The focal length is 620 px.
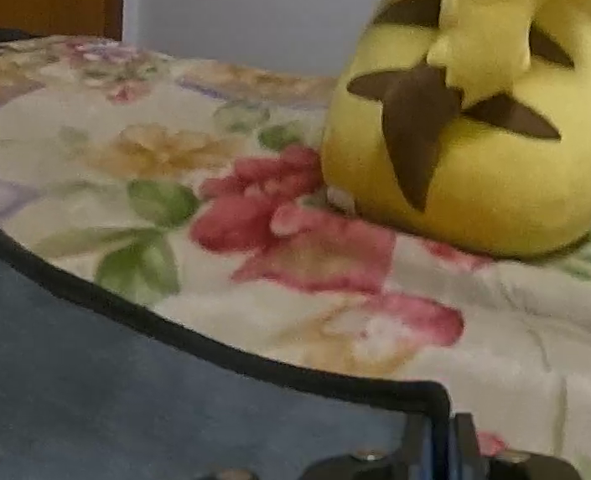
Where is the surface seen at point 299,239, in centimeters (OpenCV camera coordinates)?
(0.3, -0.1, 43.2)

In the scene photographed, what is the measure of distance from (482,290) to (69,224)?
30.3 cm

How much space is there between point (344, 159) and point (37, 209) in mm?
249

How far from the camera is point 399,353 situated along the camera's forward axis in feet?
1.083

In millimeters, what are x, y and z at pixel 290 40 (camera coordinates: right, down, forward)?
(-29, -525, 1593)

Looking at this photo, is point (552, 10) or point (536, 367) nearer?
point (536, 367)

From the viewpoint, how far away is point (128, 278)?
39.2cm

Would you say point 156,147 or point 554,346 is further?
point 156,147

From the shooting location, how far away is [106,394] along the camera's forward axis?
0.204m

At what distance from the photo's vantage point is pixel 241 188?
0.511 meters

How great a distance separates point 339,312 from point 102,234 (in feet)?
0.617

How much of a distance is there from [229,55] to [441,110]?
1420 millimetres

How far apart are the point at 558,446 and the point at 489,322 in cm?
10.9

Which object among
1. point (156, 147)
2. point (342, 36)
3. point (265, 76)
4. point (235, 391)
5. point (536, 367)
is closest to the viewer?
point (235, 391)

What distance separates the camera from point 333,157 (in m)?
0.464

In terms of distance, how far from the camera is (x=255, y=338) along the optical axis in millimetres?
343

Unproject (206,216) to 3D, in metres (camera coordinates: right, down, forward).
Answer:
(-0.067, -0.018, 0.464)

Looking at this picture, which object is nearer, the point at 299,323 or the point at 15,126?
the point at 299,323

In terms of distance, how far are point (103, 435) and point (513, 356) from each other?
234 millimetres

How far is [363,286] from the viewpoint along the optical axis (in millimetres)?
394

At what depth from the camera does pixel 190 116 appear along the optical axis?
0.678 meters

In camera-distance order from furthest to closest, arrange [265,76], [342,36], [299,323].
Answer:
[342,36], [265,76], [299,323]

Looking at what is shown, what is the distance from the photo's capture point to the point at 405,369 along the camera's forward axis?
1.049 ft
